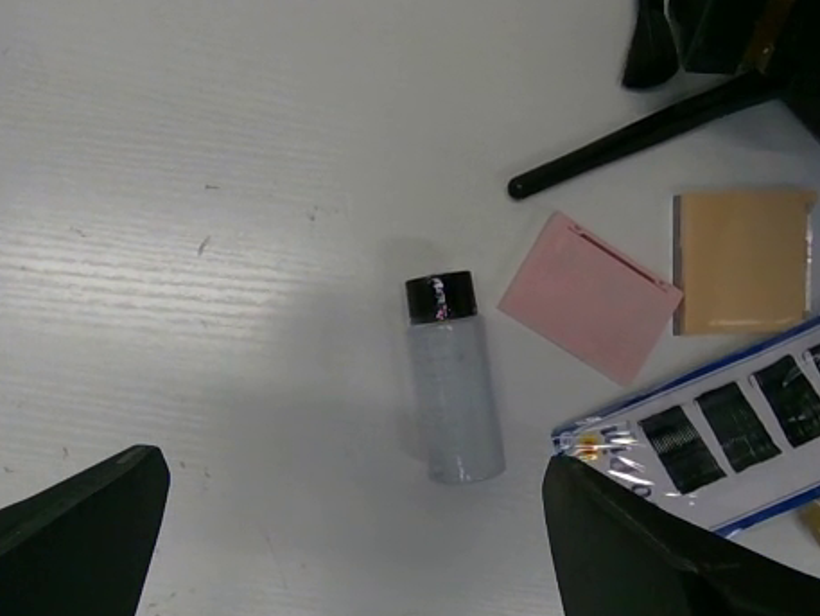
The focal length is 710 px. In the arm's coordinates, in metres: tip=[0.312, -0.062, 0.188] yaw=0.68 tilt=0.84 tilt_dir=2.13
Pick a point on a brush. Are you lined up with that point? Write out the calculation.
Brush: at (652, 61)
Where the gripper would land, going straight down: (316, 404)
Offset right in the picture ≈ 0.150 m
Offset up in the picture ≈ 0.157 m
Picture right, in the arm's axes = (cos(yaw), sin(yaw)) = (cos(0.68), sin(0.68)) = (0.778, 0.629)
Picture up, in the arm's axes = (-sin(yaw), cos(yaw)) = (-0.629, 0.778)
Move = offset right × picture right + offset up × picture up = 0.150 × (0.778, 0.629) + 0.157 × (-0.629, 0.778) = (0.018, 0.216) m
Target = tip + move = (0.312, -0.062) + (0.018, 0.216) = (0.330, 0.154) m
Distance to move = √(0.018² + 0.216²) = 0.217 m
Lined up (within 0.02 m)? 0.217 ≥ 0.02, so no
